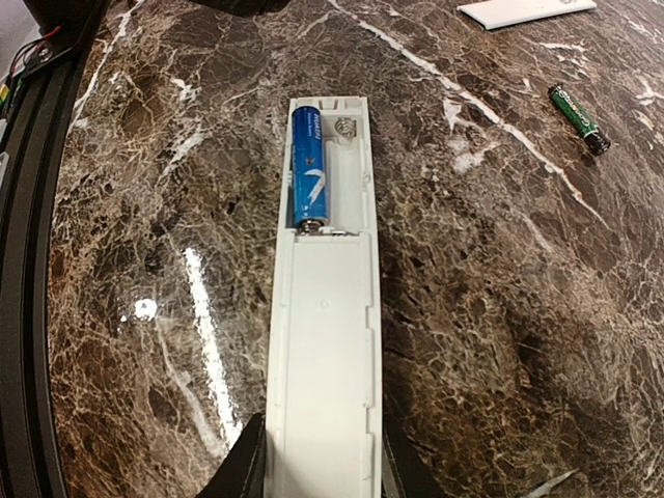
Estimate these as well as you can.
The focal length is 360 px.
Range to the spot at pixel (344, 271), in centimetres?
9.5 centimetres
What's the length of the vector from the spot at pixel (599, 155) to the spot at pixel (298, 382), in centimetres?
16.6 centimetres
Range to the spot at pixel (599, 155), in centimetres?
13.1 centimetres
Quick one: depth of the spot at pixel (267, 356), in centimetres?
11.1 centimetres
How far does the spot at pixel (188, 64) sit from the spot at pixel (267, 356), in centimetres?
17.4 centimetres
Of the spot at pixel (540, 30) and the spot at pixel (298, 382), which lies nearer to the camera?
the spot at pixel (298, 382)
